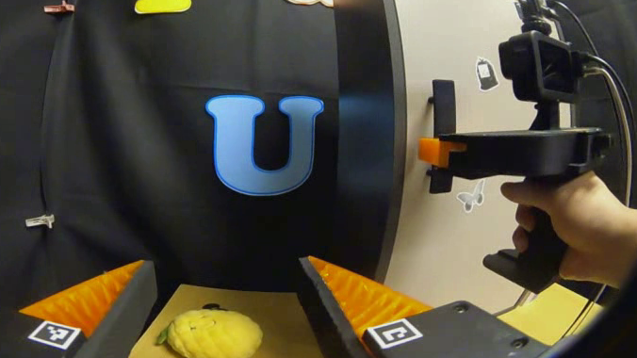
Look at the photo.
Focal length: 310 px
The spot at (198,0) vs the spot at (372,233): is the first one nearer the camera? no
Depth estimate for the spot at (217,69), please. 73.2 centimetres
Report the depth value at the spot at (185,300). 75.3 centimetres
